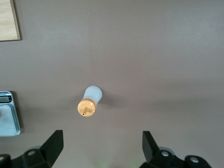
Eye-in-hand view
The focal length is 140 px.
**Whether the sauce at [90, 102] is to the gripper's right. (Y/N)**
N

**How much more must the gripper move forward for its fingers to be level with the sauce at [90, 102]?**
around 23.7 centimeters

